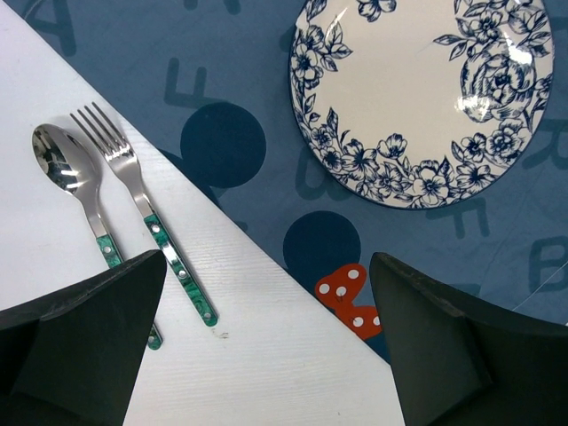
### Suppose a hand presses on the camera-view left side of the laid fork at 107,138 and shoves it sideways; will the laid fork at 107,138 go away from the gripper or toward the gripper?
Toward the gripper.

### Would the laid fork at 107,138 be right of centre in a horizontally flipped copy of this image?
Yes.

### Suppose the spoon at 64,160 gets nudged to the right in the picture; would it end up more centred?
Yes.

### After mirroring the image left-to-right, is the spoon at 64,160 on the left or right side?
Right.

